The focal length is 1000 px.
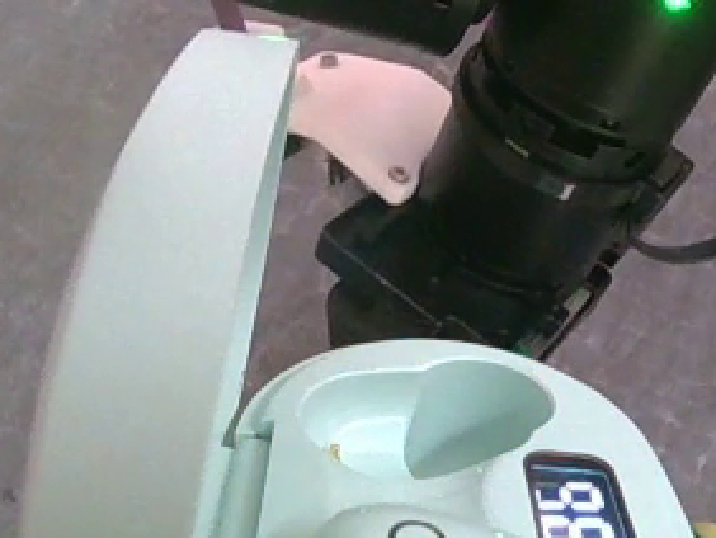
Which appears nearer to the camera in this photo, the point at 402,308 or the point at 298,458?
the point at 298,458

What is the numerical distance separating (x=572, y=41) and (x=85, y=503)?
187 mm

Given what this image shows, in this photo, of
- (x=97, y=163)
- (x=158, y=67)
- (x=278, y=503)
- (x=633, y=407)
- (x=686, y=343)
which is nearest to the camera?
(x=278, y=503)

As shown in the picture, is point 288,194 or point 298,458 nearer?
point 298,458

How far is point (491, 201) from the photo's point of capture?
25.6 centimetres

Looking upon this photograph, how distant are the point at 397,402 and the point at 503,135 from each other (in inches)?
6.04

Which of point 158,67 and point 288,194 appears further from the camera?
point 158,67

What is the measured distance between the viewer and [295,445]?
0.296 feet

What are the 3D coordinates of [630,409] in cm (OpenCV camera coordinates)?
(11.0, 5.7, 39.7)

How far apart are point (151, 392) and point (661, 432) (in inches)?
14.25

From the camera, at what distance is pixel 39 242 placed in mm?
418

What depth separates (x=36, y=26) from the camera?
51.5 centimetres

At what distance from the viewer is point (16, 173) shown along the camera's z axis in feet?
1.453

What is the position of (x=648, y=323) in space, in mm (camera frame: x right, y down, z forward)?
(128, 24, 429)

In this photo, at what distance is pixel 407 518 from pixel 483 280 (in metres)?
0.199

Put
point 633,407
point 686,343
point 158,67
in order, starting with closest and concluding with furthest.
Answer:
point 633,407 < point 686,343 < point 158,67

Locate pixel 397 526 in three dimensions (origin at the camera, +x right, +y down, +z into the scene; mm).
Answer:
(3, 19, 73)

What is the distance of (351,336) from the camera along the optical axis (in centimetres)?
29.3

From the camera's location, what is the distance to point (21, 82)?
0.484 m

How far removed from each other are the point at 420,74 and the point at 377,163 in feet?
0.167

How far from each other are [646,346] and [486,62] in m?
0.212

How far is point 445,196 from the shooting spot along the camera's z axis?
0.269 meters

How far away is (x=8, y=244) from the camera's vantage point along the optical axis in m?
0.415
